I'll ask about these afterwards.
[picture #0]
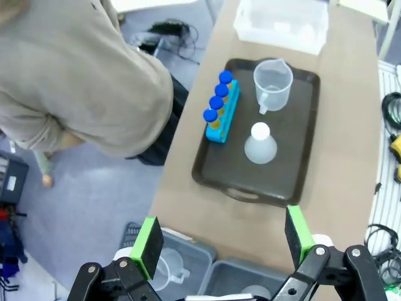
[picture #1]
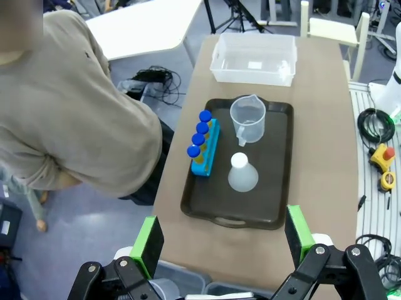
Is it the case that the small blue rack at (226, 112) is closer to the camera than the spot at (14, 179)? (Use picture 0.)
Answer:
yes
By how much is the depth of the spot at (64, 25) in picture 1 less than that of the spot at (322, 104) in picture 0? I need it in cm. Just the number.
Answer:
14.0
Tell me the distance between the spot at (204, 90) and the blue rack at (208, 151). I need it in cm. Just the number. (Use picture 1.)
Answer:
28.1
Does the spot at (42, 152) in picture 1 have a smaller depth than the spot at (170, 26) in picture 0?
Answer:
yes
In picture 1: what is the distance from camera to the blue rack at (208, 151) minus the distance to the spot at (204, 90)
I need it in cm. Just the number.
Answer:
-17.1
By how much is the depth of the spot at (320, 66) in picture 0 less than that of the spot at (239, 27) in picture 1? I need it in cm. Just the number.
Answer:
149.6
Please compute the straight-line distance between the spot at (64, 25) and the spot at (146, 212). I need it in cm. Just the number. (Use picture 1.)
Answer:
140.2
